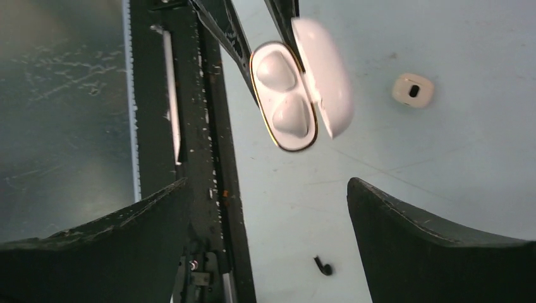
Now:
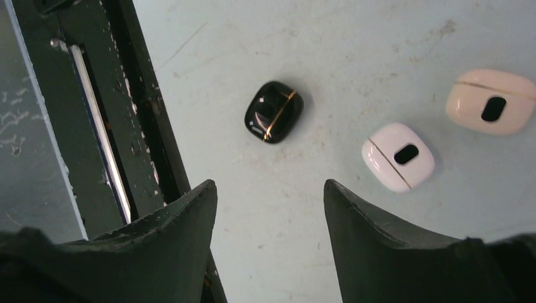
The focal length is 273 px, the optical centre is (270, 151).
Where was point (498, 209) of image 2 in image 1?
[419, 150]
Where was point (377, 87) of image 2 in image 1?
[357, 79]
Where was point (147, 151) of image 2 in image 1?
[204, 101]
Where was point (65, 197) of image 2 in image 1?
[126, 128]
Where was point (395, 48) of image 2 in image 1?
[367, 61]
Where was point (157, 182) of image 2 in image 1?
[206, 122]
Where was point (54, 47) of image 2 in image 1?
[152, 29]
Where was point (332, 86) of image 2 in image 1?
hidden
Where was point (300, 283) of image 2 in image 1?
[300, 196]
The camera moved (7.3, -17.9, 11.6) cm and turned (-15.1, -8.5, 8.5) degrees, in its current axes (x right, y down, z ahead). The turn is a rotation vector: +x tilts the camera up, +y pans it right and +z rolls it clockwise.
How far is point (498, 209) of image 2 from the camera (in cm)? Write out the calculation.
In image 1: (419, 150)
Lens distortion: small
Without the rotation = (419, 150) rotated by (15.1, 8.5, -8.5) degrees = (478, 43)
Shift in y = 43 - 209 = -166 px
Pixels from centre = 43 - 151 = -108 px
Depth = (focal length * move down - pixels from centre * move ahead) / shift = (273 * (-17.9) - (-108) * 11.6) / (-166) = (-4886.7 - (-1252.8)) / (-166) = -3633.9 / (-166) = 21.9 cm
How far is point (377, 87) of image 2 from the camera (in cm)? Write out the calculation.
In image 1: (357, 79)
Lens distortion: small
Without the rotation = (357, 79) rotated by (15.1, 8.5, -8.5) degrees = (399, -32)
Shift in y = -32 - 87 = -119 px
Pixels from centre = -32 - 151 = -183 px
Depth = (focal length * move down - pixels from centre * move ahead) / shift = (273 * (-17.9) - (-183) * 11.6) / (-119) = (-4886.7 - (-2122.8)) / (-119) = -2763.9 / (-119) = 23.2 cm
